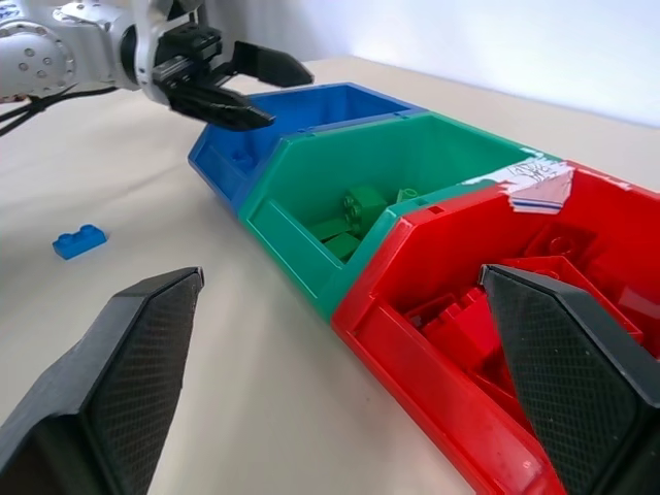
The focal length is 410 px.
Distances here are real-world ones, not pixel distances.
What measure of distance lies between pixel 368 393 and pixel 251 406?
0.058 m

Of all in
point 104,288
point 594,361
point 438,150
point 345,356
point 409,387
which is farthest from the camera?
point 438,150

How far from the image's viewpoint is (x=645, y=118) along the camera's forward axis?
22.30 inches

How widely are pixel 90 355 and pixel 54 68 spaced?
316 mm

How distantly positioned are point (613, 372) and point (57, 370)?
83 millimetres

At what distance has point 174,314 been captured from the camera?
84 millimetres

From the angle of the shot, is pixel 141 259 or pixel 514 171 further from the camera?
pixel 141 259

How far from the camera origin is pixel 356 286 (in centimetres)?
20.1

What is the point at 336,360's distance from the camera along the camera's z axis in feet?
0.720

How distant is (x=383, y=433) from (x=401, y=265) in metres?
0.078

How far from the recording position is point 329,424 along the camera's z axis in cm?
18.9

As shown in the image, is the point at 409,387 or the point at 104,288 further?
the point at 104,288

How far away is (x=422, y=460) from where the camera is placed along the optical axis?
17.4 centimetres

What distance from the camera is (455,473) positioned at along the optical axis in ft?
0.556

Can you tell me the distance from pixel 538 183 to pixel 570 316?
0.190 meters

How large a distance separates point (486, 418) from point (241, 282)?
0.567ft

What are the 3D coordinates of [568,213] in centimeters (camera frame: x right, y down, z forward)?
(15.4, -2.0, 25.4)

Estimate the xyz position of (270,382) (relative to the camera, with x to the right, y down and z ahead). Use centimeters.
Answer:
(-2.7, 7.0, 20.8)

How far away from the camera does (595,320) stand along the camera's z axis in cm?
6.9

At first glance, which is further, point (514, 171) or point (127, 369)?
point (514, 171)

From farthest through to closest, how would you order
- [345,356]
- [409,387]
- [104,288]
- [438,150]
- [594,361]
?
[438,150], [104,288], [345,356], [409,387], [594,361]

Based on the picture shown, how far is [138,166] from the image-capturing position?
1.416 feet

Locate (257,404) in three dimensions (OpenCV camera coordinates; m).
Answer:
(-0.032, 0.077, 0.198)
